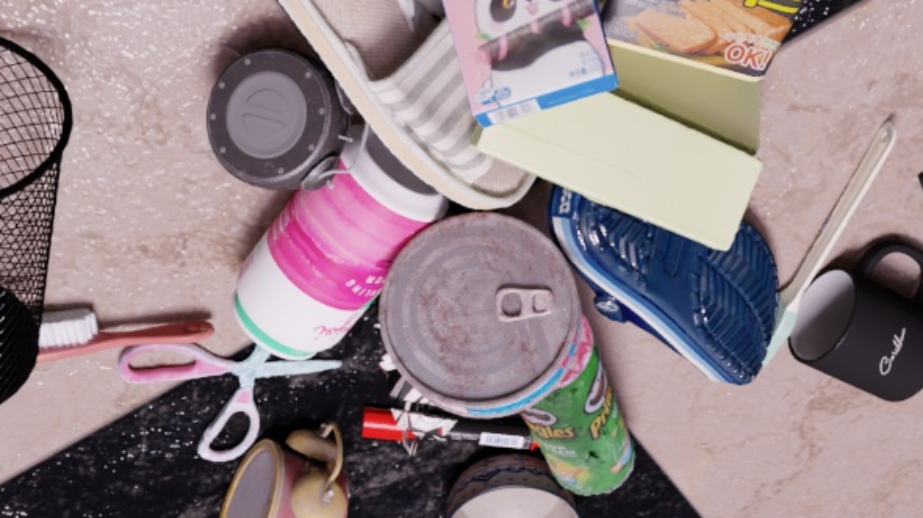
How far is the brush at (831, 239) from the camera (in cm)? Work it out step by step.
Opposite edges: (894, 120), (764, 359)
Actual size across the line of sight ≈ 20.1 cm
Size in the image = √((894 − 764)² + (359 − 120)²) = 272 px
Focal length ≈ 1440 px
Depth = focal length × actual size ÷ size in the image = 1440 × 20.1 ÷ 272 = 106.4 cm
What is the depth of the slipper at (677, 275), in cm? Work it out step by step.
Opposite edges: (553, 232), (777, 275)
Actual size across the line of sight ≈ 16.3 cm
Size in the image = √((777 − 553)² + (275 − 232)²) = 228 px
Depth = focal length × actual size ÷ size in the image = 1440 × 16.3 ÷ 228 = 102.9 cm
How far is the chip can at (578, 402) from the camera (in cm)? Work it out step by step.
Opposite edges: (578, 320), (633, 469)
Actual size across the line of sight ≈ 11.8 cm
Size in the image = √((633 − 578)² + (469 − 320)²) = 159 px
Depth = focal length × actual size ÷ size in the image = 1440 × 11.8 ÷ 159 = 106.9 cm
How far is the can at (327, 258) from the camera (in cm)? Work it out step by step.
Opposite edges: (400, 163), (256, 344)
Actual size across the line of sight ≈ 16.0 cm
Size in the image = √((400 − 256)² + (344 − 163)²) = 231 px
Depth = focal length × actual size ÷ size in the image = 1440 × 16.0 ÷ 231 = 99.7 cm
